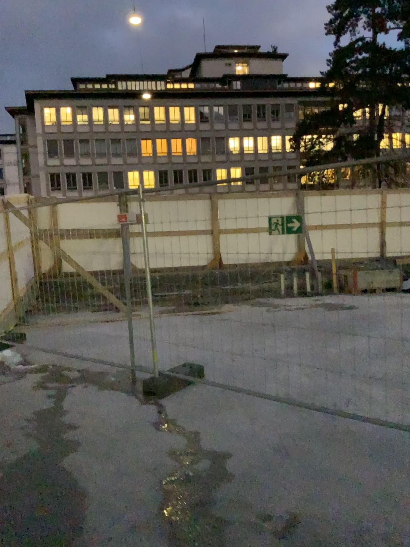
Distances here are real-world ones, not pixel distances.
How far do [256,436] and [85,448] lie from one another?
1.24 metres

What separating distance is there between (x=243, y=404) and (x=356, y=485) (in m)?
1.38

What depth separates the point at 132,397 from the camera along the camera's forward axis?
165 inches

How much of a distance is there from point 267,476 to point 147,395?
1.68 meters

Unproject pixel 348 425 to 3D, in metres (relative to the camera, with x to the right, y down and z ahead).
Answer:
(1.09, 1.20, 3.43)

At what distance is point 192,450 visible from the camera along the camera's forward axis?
315 cm

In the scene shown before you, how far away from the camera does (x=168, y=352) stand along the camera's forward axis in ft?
14.8

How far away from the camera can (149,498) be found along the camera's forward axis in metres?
2.61

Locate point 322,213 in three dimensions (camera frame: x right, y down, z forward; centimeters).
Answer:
(85, -39, 324)

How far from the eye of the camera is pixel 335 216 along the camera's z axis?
3.17m

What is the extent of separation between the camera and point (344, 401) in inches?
145

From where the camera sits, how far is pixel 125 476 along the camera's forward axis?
2850mm

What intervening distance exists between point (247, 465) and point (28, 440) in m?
1.68

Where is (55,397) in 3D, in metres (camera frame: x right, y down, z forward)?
(-1.39, 1.22, 4.25)

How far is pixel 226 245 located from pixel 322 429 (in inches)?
64.1

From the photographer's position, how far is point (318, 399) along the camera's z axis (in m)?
3.81

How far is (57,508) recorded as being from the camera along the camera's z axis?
2549mm
